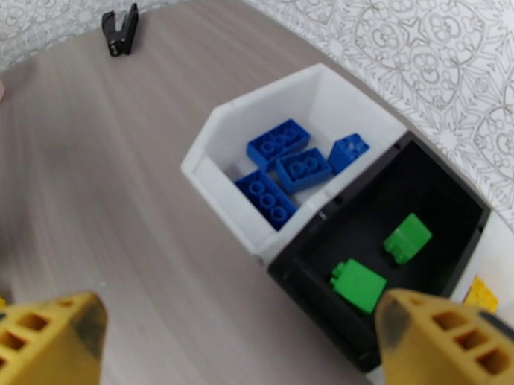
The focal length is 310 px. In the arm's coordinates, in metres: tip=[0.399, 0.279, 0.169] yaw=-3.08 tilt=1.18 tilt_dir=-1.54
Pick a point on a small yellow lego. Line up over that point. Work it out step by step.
Small yellow lego: pixel (480, 296)
Where the gripper would land: (235, 352)
Error right in the image ~ 0.255 m
Error up in the image ~ 0.013 m
Image right, in the arm's axes = (cos(yaw), sin(yaw)) = (cos(-3.08), sin(-3.08)) = (-0.998, -0.062)
Image up, in the arm's axes = (-sin(yaw), cos(yaw)) = (0.062, -0.998)
Move = error right * image right + error up * image up = 0.255 * (-0.998, -0.062) + 0.013 * (0.062, -0.998) = (-0.254, -0.029) m
Goal = tip + move = (0.399, 0.279) + (-0.254, -0.029) = (0.145, 0.250) m
Distance to move = sqrt((-0.254)**2 + (-0.029)**2) = 0.256 m
Lined up already (within 0.02 m)? 0.256 >= 0.02, so no
